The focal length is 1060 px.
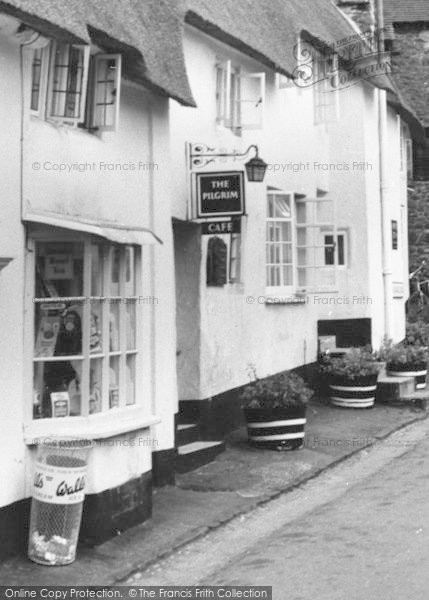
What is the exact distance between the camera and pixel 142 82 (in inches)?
388

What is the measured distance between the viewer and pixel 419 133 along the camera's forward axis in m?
24.4

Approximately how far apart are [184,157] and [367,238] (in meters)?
7.02

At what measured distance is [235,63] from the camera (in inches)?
563

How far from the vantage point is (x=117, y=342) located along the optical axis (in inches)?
366

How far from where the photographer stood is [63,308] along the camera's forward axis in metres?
8.63

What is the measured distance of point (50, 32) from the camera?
7.89 meters

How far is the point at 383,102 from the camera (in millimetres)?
19578

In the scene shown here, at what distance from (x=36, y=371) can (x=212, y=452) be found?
4.19 metres

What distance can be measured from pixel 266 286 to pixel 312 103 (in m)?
3.73

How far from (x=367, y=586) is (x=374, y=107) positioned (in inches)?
534

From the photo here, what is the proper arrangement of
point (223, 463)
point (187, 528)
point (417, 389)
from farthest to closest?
1. point (417, 389)
2. point (223, 463)
3. point (187, 528)

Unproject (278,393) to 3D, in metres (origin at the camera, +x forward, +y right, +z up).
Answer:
(12.67, 0.77, -1.12)

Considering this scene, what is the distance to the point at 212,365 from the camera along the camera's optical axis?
13.1 m

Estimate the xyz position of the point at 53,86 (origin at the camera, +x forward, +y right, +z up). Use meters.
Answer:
(8.80, -1.34, 1.77)

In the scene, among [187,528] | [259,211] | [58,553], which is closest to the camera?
[58,553]

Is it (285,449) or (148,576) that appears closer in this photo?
(148,576)

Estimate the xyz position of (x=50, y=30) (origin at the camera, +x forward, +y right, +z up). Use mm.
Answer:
(7836, -1212, 1992)

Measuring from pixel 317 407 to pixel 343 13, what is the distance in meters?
8.39

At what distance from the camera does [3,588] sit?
734 cm

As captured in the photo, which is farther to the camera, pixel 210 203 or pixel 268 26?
pixel 268 26

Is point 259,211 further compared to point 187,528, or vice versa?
point 259,211

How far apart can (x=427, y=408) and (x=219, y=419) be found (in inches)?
195
